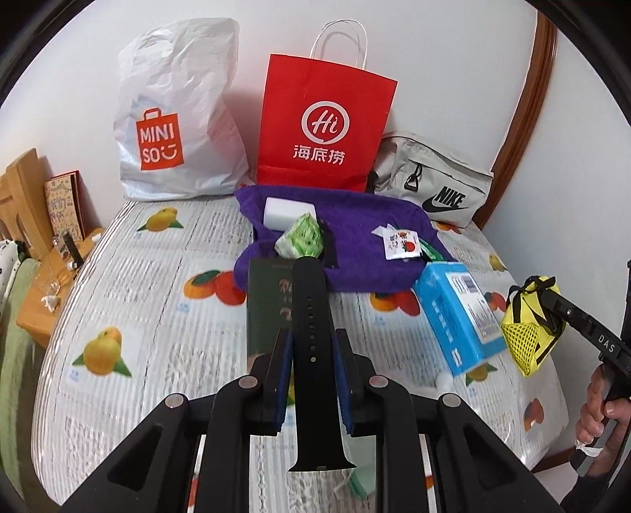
Input: What depth does the camera see the spot at pixel (173,203) at?
(A) 15 inches (B) 7 inches (C) 4 inches
Output: (A)
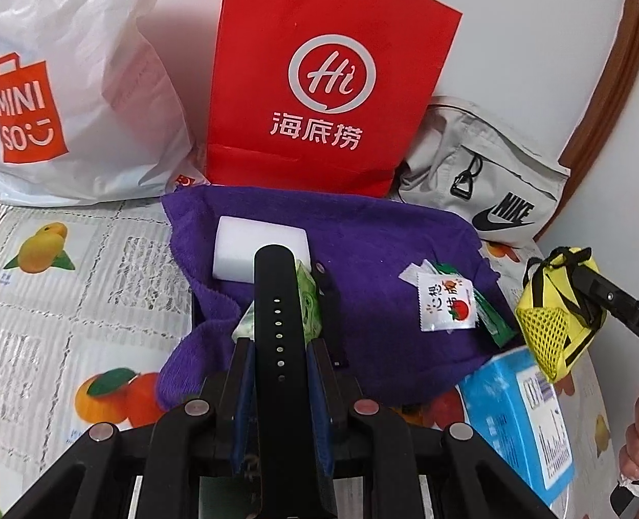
Input: What depth does the camera see the spot at pixel (113,248) at?
(A) 23 inches (B) 15 inches (C) 10 inches (D) 36 inches
Output: (C)
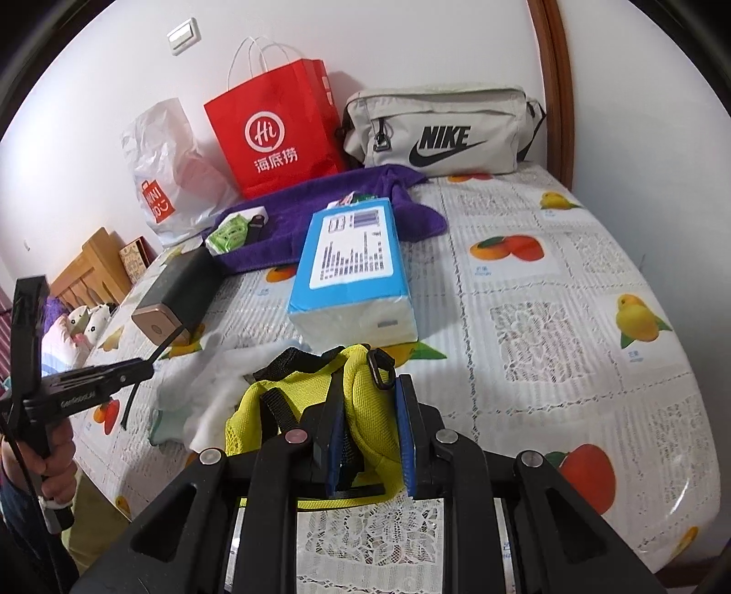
Input: What depth does the camera see the spot at pixel (336,400) at?
(A) 7 inches (B) 4 inches (C) 2 inches
Output: (B)
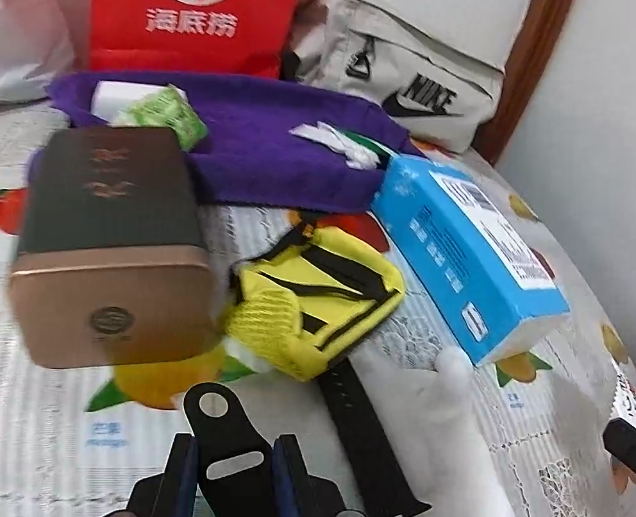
Input: What depth does the camera see the spot at pixel (288,271) at?
(A) 4 inches (B) 6 inches (C) 9 inches (D) 3 inches
Output: (C)
